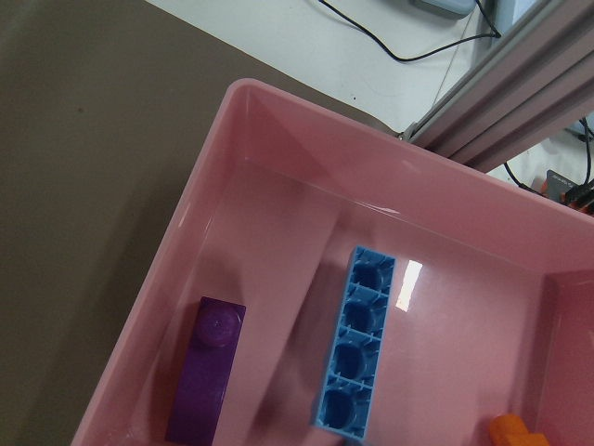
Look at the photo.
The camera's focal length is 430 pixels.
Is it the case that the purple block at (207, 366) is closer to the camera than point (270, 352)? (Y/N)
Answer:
Y
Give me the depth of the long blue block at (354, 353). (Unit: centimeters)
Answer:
Around 30.3 cm.
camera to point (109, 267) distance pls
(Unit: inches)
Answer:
It's 12.6 in away.
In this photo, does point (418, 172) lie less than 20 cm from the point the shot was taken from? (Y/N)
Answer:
N
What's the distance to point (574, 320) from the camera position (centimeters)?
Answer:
I'd estimate 35.3 cm.
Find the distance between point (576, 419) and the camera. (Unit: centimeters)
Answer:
31.8 cm or so.
